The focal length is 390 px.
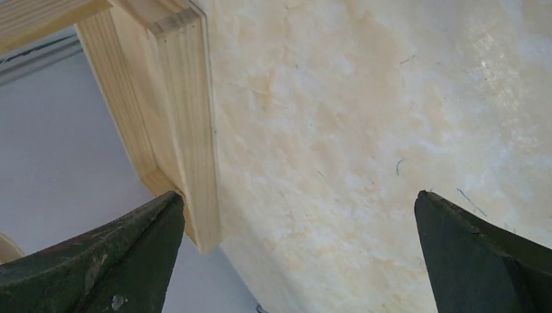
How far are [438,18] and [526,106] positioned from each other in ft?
0.198

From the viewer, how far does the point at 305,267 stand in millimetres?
552

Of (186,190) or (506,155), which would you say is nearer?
(506,155)

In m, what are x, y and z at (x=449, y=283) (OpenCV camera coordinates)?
(0.051, 0.038, 0.113)

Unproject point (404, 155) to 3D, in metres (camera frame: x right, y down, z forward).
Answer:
(0.088, -0.001, 0.264)

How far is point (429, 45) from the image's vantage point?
200mm

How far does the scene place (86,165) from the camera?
0.850 metres

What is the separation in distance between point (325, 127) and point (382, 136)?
6.0cm

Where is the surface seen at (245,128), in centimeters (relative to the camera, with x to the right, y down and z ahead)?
(-3.2, -3.1, 44.1)

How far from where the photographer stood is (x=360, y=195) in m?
0.336

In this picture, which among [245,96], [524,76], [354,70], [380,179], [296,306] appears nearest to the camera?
[524,76]

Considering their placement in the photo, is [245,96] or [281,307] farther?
[281,307]

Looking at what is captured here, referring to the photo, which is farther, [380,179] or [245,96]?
[245,96]

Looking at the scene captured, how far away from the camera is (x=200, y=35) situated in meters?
0.378

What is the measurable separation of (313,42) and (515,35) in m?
0.137

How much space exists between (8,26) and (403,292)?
43.1 centimetres

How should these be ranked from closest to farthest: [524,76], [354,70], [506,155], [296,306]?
[524,76], [506,155], [354,70], [296,306]

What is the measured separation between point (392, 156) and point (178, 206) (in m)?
0.175

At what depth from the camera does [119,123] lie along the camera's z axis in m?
0.723

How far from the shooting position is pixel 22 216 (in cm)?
79.1

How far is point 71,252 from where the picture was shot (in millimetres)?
92

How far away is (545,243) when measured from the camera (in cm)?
21.2

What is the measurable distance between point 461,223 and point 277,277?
61.8 centimetres
